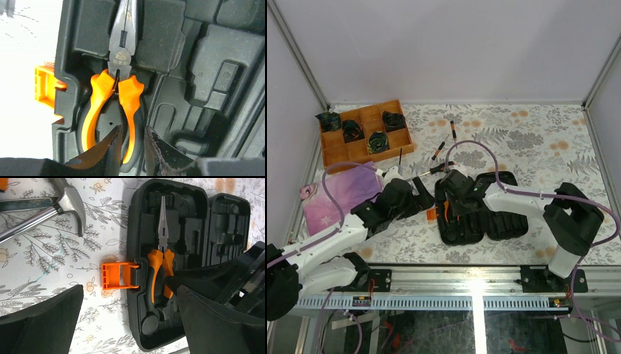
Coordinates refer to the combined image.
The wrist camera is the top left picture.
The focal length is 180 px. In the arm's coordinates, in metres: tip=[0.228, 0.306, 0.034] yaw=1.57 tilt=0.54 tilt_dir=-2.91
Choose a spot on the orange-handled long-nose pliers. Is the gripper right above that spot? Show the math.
Orange-handled long-nose pliers: at (129, 91)
Spot straight below the gripper: (132, 129)
Error right in the picture ≈ -0.001 m
Error up in the picture ≈ 0.036 m
Picture right, in the arm's axes = (cos(yaw), sin(yaw)) = (cos(1.57), sin(1.57)) = (0.001, 1.000)
Picture up, in the arm's axes = (-sin(yaw), cos(yaw)) = (-1.000, 0.001)
Move = error right · picture right + error up · picture up = -0.001 · (0.001, 1.000) + 0.036 · (-1.000, 0.001) = (-0.036, -0.001) m
Goal = tip + move = (0.228, 0.306) + (-0.036, -0.001) = (0.192, 0.305) m
Length of the move = √((-0.036)² + (-0.001)²) = 0.036 m
Lined up (within 0.02 m)? 0.036 ≥ 0.02, so no
